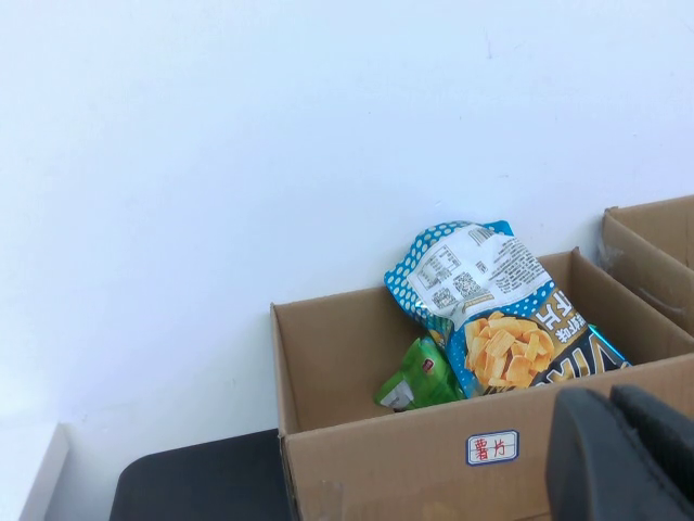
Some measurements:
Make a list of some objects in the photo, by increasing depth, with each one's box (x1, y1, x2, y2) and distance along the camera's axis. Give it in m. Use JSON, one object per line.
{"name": "brown cardboard box", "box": [272, 251, 694, 521], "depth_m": 0.445}
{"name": "blue chip bag", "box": [384, 221, 629, 397], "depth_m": 0.556}
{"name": "green snack bag", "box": [374, 336, 464, 410], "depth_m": 0.584}
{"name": "brown cardboard box", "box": [600, 196, 694, 334], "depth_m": 0.590}

